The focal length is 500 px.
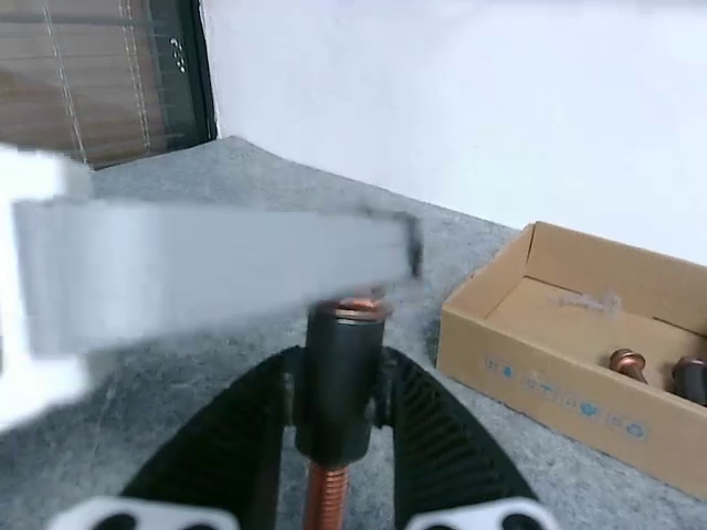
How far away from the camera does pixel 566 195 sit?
0.458 metres

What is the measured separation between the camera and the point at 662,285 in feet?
1.105

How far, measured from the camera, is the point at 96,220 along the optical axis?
82 millimetres

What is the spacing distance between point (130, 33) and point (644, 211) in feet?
2.147

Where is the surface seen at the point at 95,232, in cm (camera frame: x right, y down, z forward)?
(-4.4, -0.5, 8.2)

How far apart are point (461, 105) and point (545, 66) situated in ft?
0.277

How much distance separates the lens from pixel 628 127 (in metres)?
0.412

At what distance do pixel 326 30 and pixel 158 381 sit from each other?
1.416 ft

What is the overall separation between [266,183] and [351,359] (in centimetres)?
49.2

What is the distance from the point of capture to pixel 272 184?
1.896ft

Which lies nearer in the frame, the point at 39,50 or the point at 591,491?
the point at 591,491

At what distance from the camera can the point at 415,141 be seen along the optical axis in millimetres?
532

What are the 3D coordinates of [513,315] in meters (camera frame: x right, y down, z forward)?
(0.106, 0.036, 0.357)

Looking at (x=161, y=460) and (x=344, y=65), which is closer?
(x=161, y=460)

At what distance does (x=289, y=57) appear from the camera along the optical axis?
0.607 m

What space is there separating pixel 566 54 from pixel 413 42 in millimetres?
150

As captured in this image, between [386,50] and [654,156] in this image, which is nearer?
[654,156]

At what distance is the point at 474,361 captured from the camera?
11.11 inches

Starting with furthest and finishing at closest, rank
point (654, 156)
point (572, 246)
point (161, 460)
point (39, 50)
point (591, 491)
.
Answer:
point (39, 50), point (654, 156), point (572, 246), point (591, 491), point (161, 460)

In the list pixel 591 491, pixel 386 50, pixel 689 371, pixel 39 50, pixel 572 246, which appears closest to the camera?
pixel 591 491

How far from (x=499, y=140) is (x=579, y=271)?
0.551 ft

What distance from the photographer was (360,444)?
0.122 metres

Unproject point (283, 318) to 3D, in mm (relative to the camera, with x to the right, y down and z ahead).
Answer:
(-58, 38, 352)
